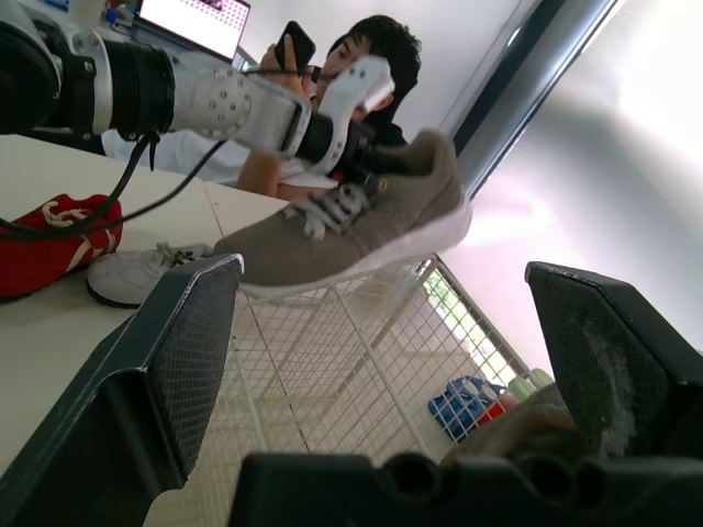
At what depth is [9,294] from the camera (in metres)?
0.368

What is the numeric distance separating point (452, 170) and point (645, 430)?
32.5 centimetres

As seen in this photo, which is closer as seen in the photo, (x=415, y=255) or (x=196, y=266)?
(x=196, y=266)

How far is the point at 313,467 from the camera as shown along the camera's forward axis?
0.150 feet

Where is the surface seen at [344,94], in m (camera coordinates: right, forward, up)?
(-0.008, 0.371, 0.145)

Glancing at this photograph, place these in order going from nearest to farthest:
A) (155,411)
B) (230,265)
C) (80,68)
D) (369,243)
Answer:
(155,411)
(230,265)
(80,68)
(369,243)

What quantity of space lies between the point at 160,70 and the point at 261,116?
7.9 cm

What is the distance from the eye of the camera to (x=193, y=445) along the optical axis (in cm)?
7.4

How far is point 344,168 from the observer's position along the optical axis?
0.381 m

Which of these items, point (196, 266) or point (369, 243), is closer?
point (196, 266)

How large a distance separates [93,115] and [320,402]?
1.032ft

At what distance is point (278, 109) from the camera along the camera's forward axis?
0.340 m

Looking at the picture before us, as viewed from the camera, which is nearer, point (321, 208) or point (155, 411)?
point (155, 411)

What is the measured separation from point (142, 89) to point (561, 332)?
293mm

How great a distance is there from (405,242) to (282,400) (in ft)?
0.652

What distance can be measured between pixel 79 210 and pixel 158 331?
0.439 meters

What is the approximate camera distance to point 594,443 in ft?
0.239

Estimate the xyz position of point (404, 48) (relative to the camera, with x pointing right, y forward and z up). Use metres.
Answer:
(0.116, 0.958, 0.479)

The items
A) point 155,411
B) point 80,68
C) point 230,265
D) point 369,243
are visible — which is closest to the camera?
point 155,411

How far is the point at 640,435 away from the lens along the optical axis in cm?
6.3

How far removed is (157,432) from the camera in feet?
0.209

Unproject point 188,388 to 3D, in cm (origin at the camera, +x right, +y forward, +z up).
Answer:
(-2.7, 7.1, -2.1)

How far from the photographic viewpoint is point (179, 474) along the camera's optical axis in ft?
0.230
